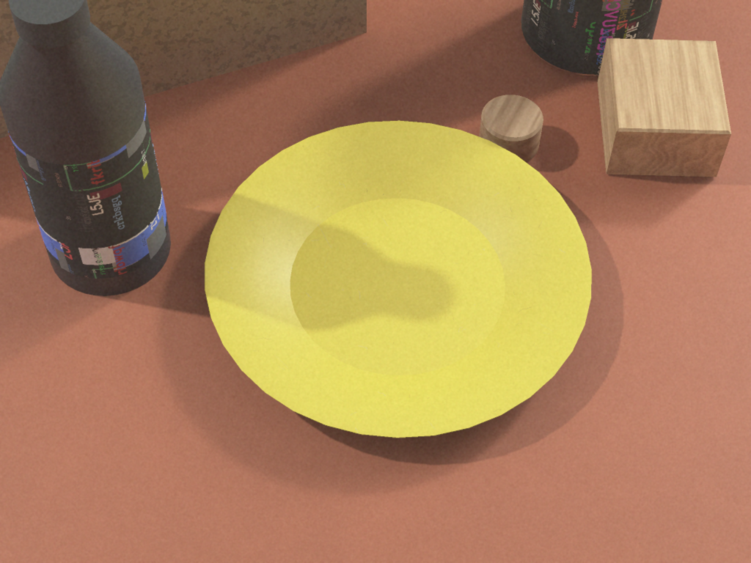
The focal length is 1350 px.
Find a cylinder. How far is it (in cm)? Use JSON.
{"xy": [513, 124], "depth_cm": 69.0}
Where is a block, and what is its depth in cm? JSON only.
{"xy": [662, 108], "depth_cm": 68.0}
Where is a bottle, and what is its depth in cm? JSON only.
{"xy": [84, 149], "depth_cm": 56.6}
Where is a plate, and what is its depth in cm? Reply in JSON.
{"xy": [397, 278], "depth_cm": 65.7}
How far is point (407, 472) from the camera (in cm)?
60.2
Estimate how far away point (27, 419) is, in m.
0.615
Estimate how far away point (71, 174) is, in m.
0.577
